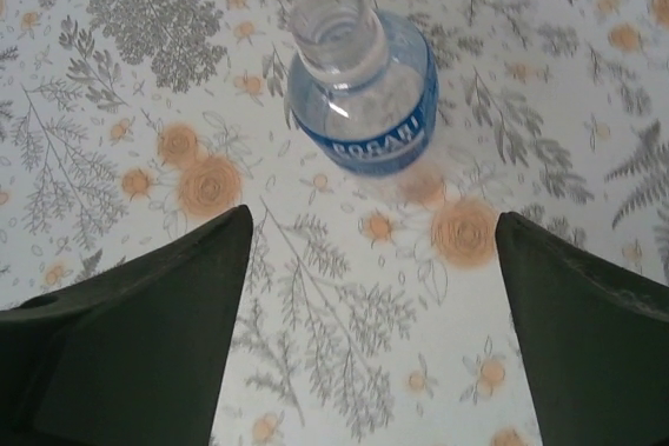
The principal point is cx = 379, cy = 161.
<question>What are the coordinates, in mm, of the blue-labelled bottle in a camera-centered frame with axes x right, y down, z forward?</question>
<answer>(-6, -31, 166)</answer>
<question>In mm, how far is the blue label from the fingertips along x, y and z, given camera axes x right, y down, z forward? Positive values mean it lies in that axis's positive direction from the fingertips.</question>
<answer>(3, -22, 43)</answer>
